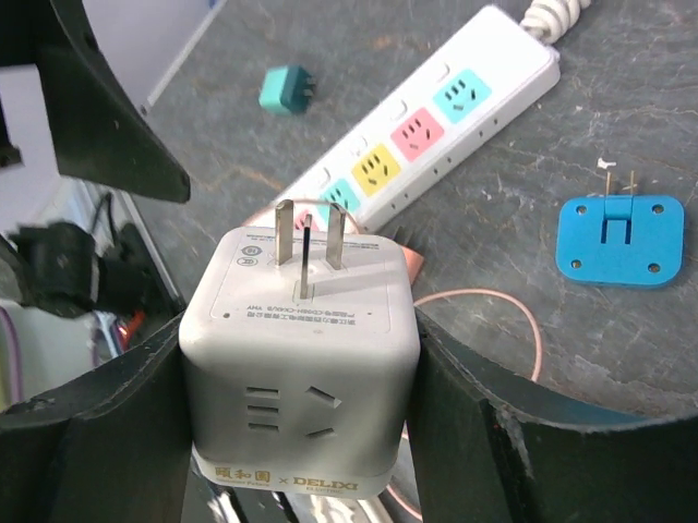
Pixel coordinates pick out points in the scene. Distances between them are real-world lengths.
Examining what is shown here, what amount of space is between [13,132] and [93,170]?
0.56m

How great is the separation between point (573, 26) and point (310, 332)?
1.187 ft

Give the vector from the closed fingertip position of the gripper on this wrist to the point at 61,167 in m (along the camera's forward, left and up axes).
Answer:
(0.072, 0.127, 0.064)

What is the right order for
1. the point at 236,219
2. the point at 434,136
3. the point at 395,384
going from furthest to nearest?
the point at 236,219 → the point at 434,136 → the point at 395,384

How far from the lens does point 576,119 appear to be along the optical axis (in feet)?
1.13

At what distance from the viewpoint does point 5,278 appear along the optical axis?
0.13 meters

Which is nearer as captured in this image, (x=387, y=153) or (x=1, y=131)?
(x=1, y=131)

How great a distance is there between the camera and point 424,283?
374 mm

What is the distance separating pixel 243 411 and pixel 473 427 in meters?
0.05

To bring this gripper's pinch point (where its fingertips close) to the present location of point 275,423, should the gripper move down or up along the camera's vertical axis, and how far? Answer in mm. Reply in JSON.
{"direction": "down", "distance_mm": 21}

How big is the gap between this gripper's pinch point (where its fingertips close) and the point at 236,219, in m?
0.37

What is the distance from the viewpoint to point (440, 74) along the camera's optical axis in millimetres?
371

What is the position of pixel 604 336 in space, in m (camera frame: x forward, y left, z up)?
(0.307, -0.158, -0.047)

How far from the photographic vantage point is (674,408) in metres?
0.28

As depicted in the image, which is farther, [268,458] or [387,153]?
[387,153]

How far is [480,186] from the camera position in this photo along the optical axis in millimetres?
369

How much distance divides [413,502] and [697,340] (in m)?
0.20

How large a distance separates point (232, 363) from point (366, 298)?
0.119ft

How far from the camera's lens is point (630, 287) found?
302 millimetres

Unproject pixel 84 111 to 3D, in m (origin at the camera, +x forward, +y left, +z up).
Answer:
(0.203, 0.120, 0.068)

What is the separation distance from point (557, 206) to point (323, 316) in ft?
0.91

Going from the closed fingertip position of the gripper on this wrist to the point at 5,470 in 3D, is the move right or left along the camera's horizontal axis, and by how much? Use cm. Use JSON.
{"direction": "left", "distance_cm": 2.2}

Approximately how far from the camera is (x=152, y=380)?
3.56 inches

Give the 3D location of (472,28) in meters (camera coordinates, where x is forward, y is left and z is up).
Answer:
(0.367, -0.093, 0.177)

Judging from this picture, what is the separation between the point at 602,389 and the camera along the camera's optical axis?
30.1 cm

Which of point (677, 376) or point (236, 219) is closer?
point (677, 376)

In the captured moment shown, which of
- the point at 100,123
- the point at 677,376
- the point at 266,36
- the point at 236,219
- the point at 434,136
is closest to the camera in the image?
the point at 100,123
